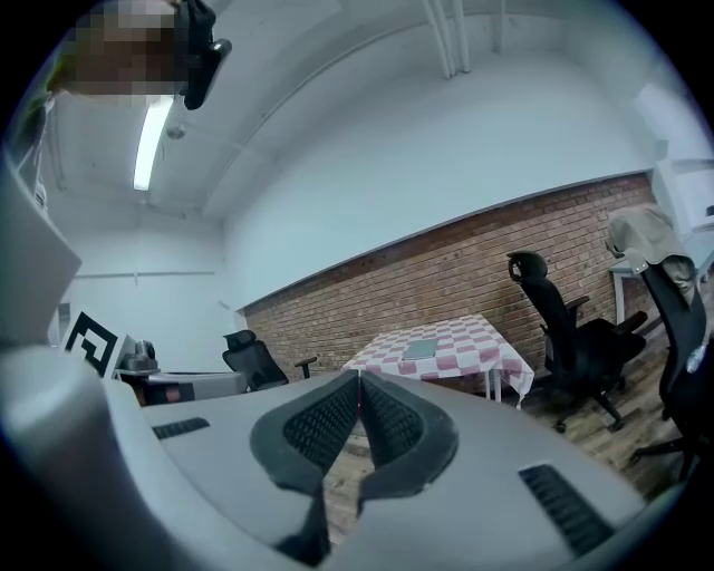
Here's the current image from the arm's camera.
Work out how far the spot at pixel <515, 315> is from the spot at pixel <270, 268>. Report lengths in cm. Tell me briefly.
Just about 237 centimetres.
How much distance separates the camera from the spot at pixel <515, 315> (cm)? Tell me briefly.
Estimated at 93 centimetres.
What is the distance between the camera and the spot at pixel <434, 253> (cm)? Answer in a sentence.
I'd estimate 118 centimetres.
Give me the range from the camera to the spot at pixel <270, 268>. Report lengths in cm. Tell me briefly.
About 184 centimetres.
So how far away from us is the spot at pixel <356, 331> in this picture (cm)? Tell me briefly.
Approximately 152 centimetres.
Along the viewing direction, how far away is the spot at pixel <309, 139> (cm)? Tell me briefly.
149 centimetres or so.
